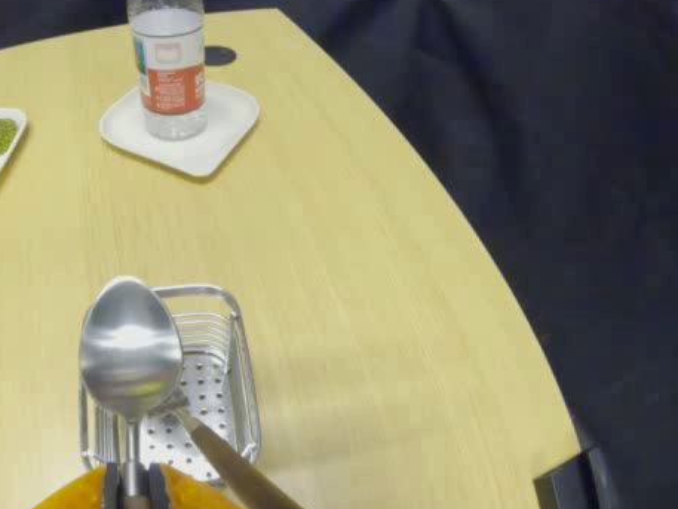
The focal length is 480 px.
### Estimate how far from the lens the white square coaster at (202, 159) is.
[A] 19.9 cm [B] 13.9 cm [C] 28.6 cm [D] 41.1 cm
D

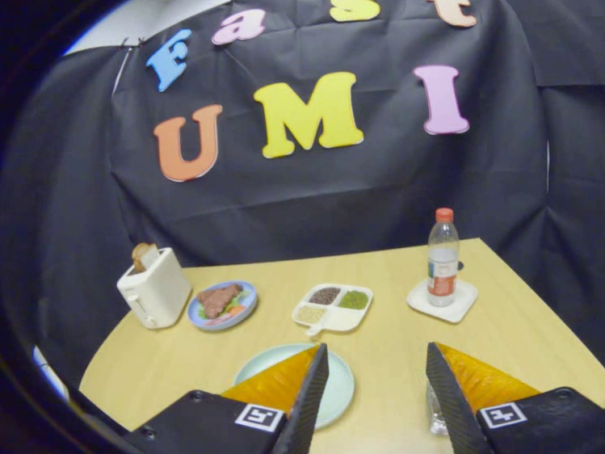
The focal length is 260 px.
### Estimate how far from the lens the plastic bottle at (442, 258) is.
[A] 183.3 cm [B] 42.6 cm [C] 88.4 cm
B

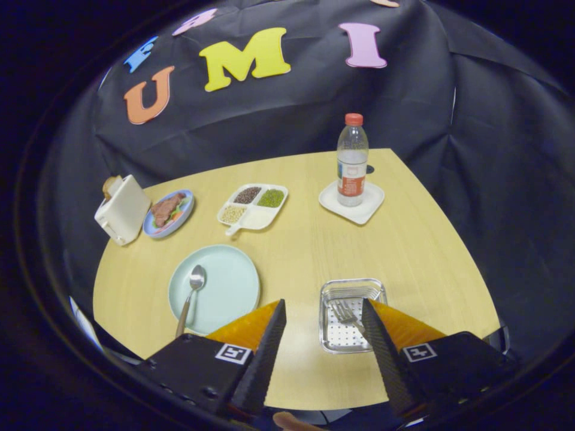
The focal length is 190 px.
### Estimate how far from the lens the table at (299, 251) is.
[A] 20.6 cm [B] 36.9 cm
B

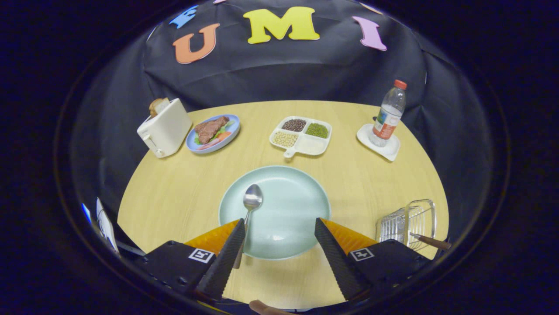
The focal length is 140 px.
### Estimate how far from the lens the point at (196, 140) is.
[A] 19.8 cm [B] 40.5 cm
B

